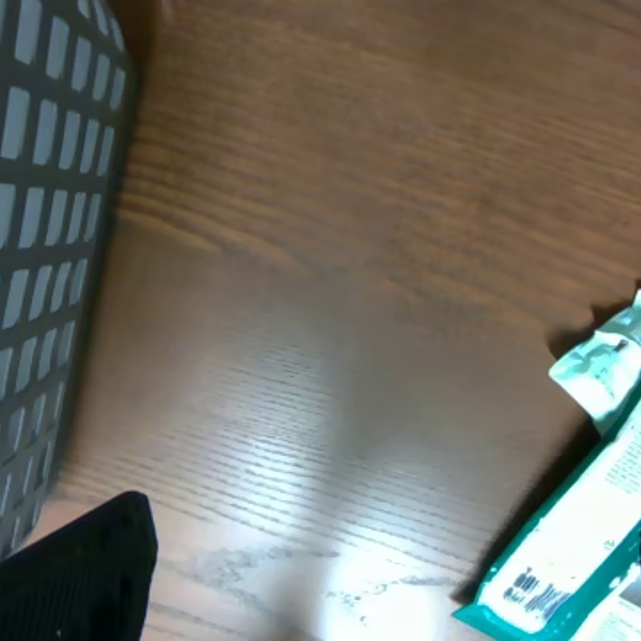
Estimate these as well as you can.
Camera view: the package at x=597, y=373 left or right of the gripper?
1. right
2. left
1
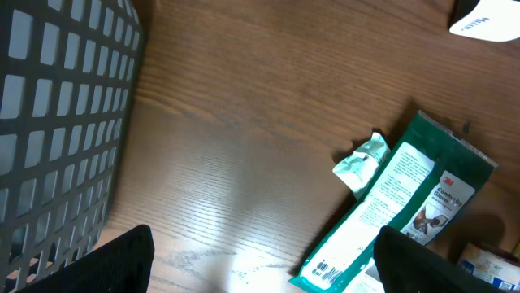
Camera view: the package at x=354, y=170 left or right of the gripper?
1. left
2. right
2
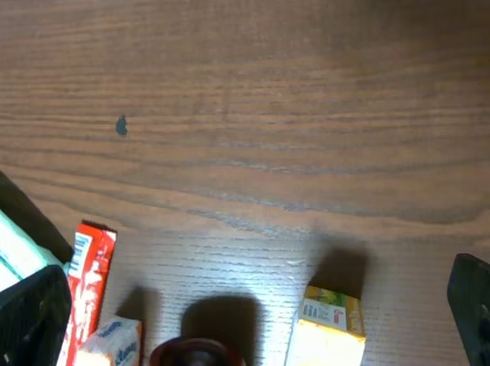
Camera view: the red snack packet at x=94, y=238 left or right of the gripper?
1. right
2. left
2
